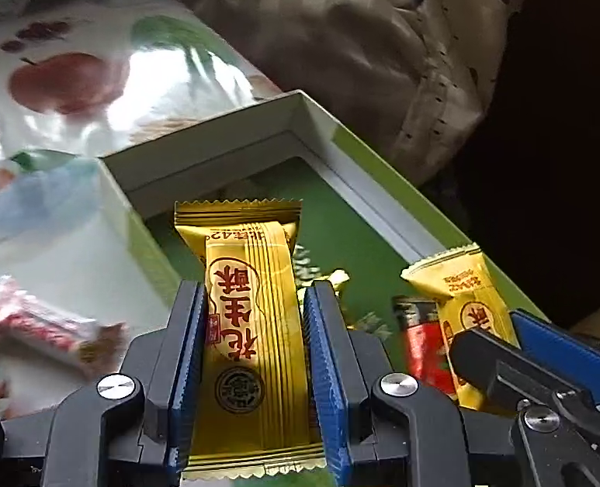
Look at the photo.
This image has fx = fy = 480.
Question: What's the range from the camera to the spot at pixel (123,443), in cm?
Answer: Around 7.3 cm.

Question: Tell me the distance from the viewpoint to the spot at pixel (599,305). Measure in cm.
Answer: Maybe 83.0 cm.

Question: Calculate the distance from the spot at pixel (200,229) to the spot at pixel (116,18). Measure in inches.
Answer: That's roughly 13.6 in.

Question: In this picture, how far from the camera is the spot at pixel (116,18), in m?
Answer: 0.380 m or so.

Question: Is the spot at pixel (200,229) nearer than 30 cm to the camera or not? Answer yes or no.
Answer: yes

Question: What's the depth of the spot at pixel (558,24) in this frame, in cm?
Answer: 62.5 cm, roughly.

